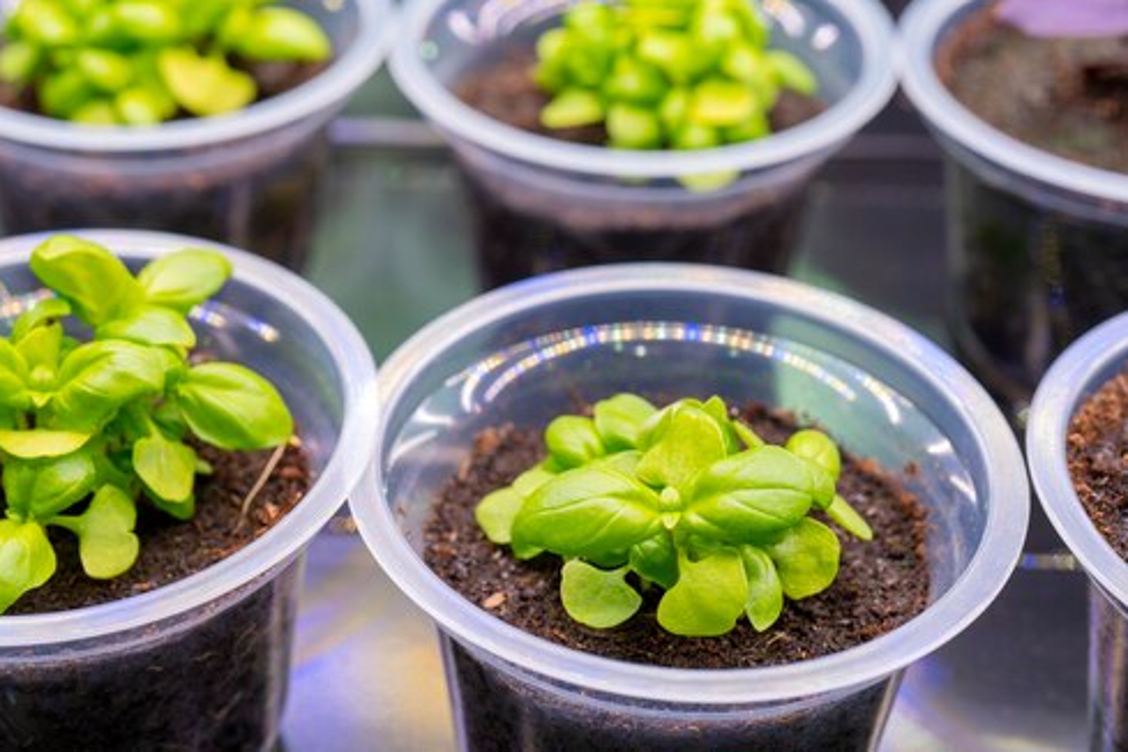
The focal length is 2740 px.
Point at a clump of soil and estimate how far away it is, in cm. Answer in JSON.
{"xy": [799, 630], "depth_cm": 38.9}
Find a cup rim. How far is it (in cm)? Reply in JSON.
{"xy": [697, 679], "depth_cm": 36.6}
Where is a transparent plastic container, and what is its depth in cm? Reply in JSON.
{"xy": [630, 185], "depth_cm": 47.8}
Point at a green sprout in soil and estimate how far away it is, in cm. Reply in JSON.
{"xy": [70, 416], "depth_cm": 39.0}
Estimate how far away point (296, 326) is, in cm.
43.5
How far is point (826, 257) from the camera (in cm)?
54.8
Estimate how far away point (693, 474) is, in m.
0.381
